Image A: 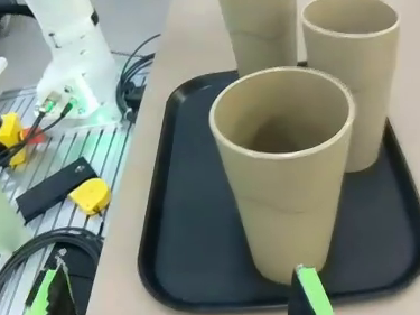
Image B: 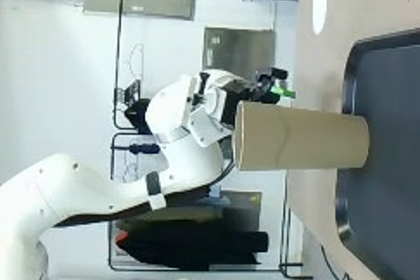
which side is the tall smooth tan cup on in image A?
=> right
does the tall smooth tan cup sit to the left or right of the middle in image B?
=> right
